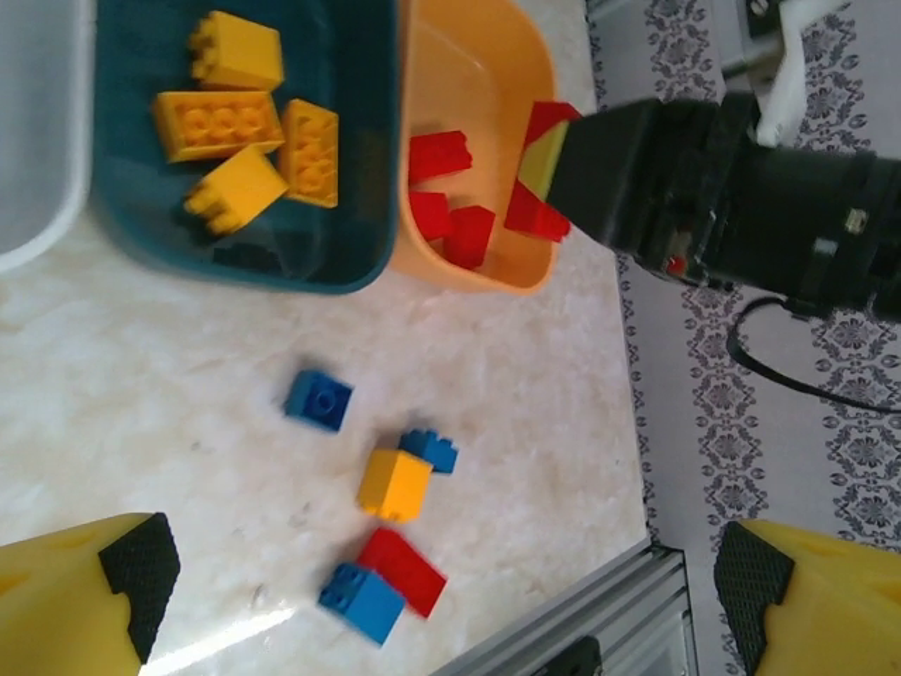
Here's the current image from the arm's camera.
Is the statement 'the small blue brick at <317, 402> is to the left of the gripper, as the camera sees it' false or true?
true
To keep clear of the small blue brick at <317, 402>, which way should the gripper head, left or right, from the camera's view?
right
